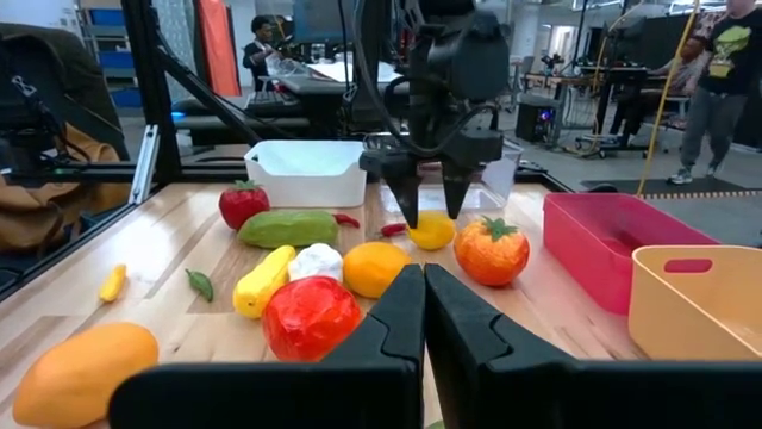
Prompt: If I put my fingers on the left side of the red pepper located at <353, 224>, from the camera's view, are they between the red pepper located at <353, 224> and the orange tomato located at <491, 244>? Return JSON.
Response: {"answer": "no"}

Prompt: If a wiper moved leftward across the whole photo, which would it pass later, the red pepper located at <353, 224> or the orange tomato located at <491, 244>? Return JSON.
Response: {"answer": "the red pepper"}

